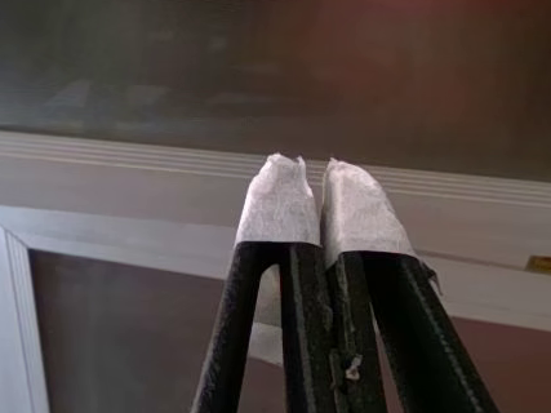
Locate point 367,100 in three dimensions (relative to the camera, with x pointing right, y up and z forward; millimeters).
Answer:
(40, 47, 371)

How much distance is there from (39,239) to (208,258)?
0.311ft

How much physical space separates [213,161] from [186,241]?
44mm

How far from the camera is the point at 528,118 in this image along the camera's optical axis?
1.195 feet

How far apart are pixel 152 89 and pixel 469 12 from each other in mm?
146

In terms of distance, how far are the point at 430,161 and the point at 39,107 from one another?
19.1cm

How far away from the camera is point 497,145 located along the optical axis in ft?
1.233

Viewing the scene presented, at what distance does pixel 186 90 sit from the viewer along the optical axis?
1.265 feet

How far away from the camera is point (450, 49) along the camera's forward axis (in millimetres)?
350

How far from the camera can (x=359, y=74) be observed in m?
0.364

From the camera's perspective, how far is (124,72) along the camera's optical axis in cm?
38.5

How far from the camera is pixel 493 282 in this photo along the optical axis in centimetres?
40.9

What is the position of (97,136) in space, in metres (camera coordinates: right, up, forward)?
(-0.089, 0.035, 0.412)

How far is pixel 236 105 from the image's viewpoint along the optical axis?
38.6 centimetres

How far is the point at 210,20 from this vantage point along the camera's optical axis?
36.0 centimetres

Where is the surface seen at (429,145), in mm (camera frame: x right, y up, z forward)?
(70, 28, 381)

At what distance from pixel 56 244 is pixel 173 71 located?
0.120m
